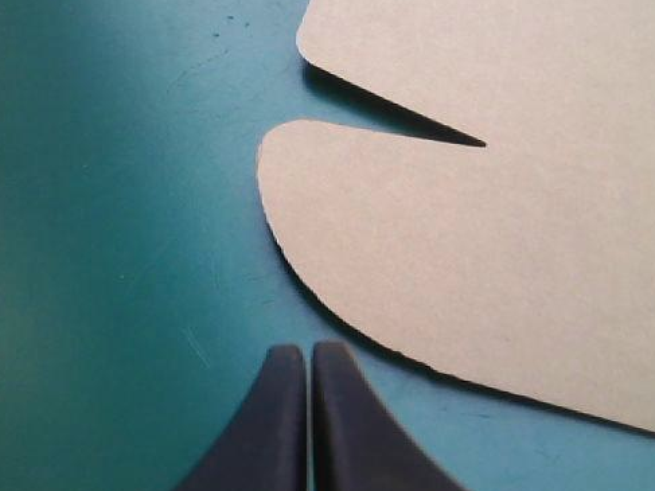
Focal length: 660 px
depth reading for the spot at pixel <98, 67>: 0.332 meters
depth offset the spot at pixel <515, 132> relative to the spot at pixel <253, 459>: 0.214 meters
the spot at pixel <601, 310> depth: 0.256 meters
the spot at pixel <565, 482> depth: 0.231 meters
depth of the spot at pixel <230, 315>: 0.266 meters
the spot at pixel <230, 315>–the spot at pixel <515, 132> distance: 0.147 meters
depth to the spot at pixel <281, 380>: 0.101 meters
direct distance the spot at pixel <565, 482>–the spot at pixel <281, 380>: 0.167 meters
